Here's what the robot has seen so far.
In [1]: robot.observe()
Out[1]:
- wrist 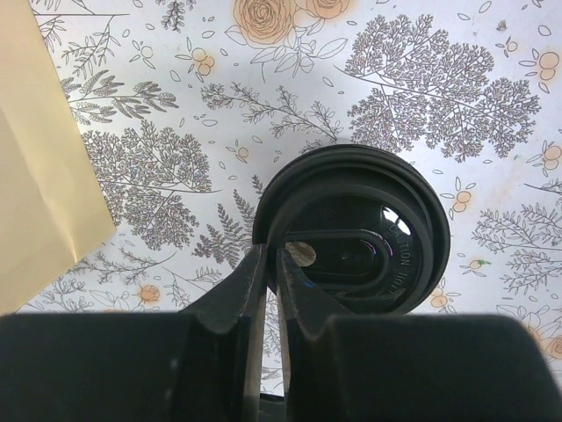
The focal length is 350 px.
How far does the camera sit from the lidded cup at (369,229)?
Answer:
Depth: 14.6 centimetres.
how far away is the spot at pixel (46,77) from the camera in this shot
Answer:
About 24.1 centimetres.
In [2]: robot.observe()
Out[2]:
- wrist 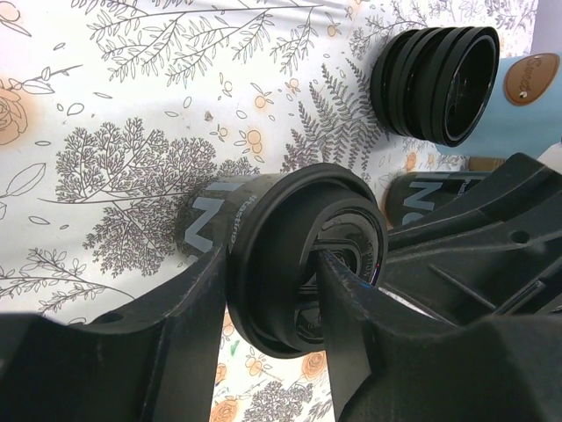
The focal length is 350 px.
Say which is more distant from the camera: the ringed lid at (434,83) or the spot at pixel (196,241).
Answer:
The ringed lid at (434,83), it's more distant.
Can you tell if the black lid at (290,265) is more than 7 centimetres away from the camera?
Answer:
yes
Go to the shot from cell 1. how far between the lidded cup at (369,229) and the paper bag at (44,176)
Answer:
They're about 21.2 centimetres apart.
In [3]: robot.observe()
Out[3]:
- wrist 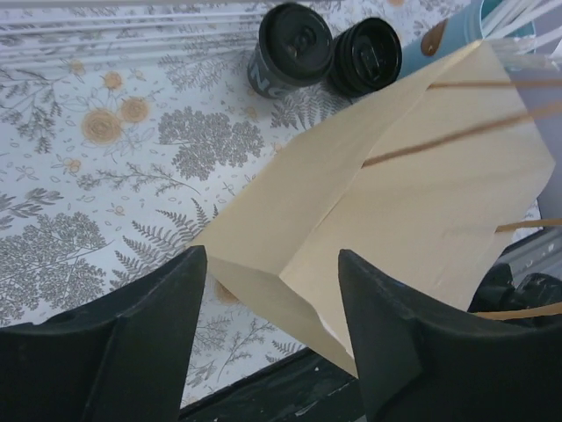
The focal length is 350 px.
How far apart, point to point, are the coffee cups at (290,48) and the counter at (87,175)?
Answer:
I get 25.7 centimetres.
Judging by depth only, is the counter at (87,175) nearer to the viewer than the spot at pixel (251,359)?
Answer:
yes
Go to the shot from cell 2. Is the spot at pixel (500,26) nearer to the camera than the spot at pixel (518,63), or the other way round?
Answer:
The spot at pixel (518,63) is nearer.
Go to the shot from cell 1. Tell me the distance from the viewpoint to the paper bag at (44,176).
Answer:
The camera is 22.7 centimetres from the paper bag at (44,176).
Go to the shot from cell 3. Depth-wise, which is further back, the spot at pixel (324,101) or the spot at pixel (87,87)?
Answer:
the spot at pixel (324,101)
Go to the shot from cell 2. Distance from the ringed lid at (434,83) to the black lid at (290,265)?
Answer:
About 19.7 centimetres, straight-line.
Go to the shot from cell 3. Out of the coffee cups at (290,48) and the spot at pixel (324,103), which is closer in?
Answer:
The coffee cups at (290,48) sits closer.
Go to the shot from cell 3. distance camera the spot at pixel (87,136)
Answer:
The camera is 37.4 centimetres from the spot at pixel (87,136).
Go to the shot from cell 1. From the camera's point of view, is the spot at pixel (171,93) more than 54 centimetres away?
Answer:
no
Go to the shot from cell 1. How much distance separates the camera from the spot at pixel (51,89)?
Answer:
24.3 centimetres.
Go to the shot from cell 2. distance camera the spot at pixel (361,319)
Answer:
Looks like 7.3 centimetres.
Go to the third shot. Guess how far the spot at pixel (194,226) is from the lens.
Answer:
Its depth is about 41.6 centimetres.
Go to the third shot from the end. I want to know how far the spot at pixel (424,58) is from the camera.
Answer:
I'd say 21.8 centimetres.
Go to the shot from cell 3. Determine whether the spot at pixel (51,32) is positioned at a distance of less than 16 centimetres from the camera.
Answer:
no
